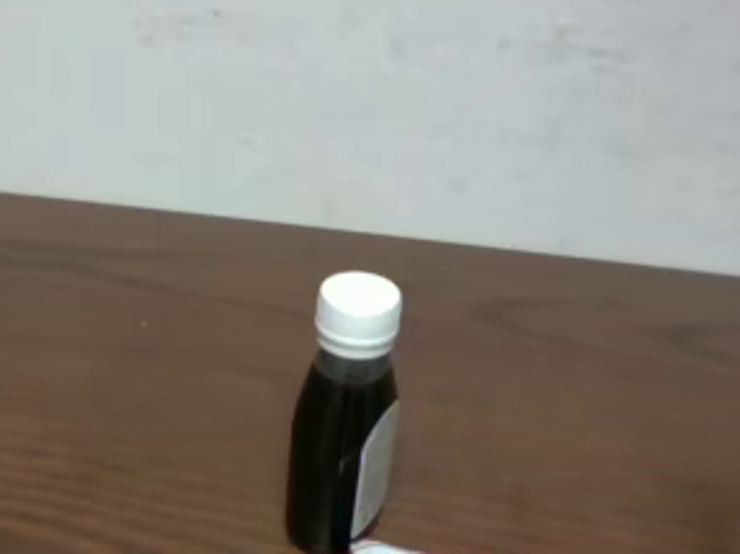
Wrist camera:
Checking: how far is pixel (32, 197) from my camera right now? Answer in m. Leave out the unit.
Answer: 0.638
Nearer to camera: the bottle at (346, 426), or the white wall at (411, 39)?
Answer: bottle
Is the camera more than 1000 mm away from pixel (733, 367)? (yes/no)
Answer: No.
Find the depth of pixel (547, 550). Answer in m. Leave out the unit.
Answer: 0.353
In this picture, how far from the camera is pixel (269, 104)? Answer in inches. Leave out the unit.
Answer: 23.4
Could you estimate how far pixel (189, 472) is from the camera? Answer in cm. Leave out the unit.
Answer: 36.7
